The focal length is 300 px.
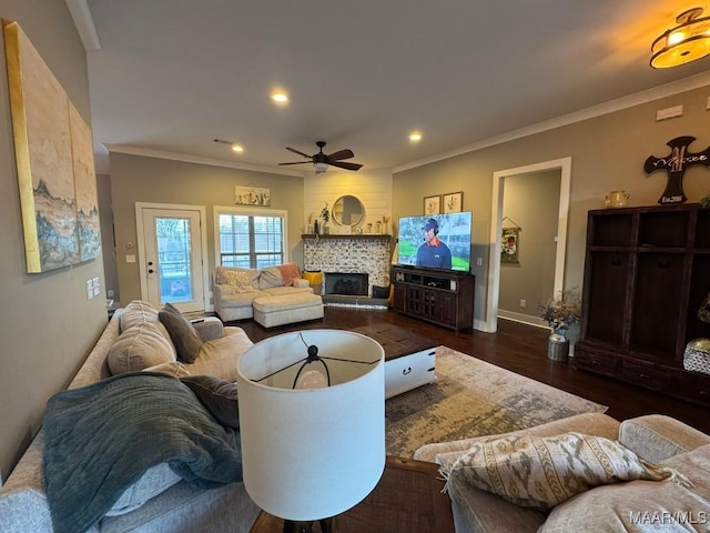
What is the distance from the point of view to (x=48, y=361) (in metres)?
1.23

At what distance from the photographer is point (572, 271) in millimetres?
3586

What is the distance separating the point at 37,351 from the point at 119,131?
4193 mm

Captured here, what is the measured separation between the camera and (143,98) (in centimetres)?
315

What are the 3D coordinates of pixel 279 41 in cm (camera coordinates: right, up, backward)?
(-57, 168, -223)

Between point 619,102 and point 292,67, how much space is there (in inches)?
132

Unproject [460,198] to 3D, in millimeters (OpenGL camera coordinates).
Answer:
(1735, 1117, -4891)

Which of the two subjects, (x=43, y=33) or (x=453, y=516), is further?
(x=43, y=33)

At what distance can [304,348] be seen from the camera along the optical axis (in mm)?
846

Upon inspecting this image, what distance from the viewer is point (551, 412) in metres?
2.44

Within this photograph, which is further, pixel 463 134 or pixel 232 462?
pixel 463 134

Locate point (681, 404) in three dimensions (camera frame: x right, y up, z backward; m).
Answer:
(2.75, -1.16, -2.52)

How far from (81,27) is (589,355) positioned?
5.07 m

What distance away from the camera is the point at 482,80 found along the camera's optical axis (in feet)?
9.10

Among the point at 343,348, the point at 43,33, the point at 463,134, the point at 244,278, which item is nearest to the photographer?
the point at 343,348

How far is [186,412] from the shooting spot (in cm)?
103

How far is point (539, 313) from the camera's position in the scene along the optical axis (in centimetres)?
487

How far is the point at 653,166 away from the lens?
2932 mm

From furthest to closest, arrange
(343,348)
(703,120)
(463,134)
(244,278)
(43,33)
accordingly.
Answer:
(244,278) → (463,134) → (703,120) → (43,33) → (343,348)

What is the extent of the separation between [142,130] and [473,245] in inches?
199

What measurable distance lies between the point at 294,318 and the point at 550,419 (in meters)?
3.66

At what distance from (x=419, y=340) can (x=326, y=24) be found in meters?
2.67
